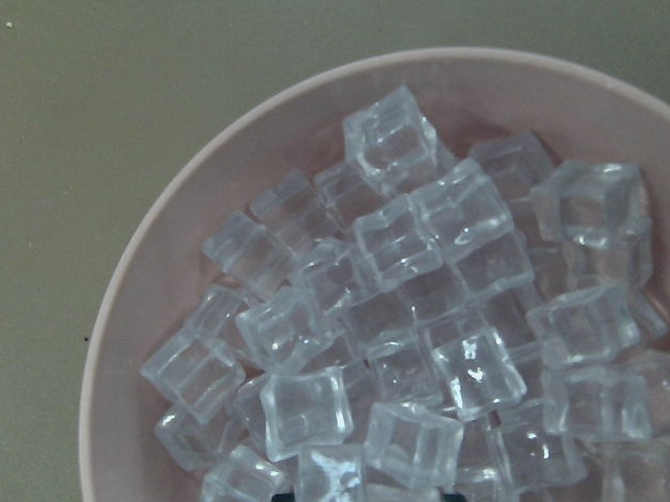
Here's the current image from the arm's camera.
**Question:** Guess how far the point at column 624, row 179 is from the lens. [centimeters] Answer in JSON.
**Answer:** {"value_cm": 14.8}

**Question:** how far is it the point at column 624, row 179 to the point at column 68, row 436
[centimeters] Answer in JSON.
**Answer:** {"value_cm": 26.5}

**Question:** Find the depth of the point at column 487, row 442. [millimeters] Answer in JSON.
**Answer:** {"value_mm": 164}

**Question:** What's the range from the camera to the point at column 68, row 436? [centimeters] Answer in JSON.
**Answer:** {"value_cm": 24.5}

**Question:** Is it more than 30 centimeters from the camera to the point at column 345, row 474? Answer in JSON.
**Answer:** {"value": false}

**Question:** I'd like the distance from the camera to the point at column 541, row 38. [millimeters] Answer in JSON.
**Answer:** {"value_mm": 243}

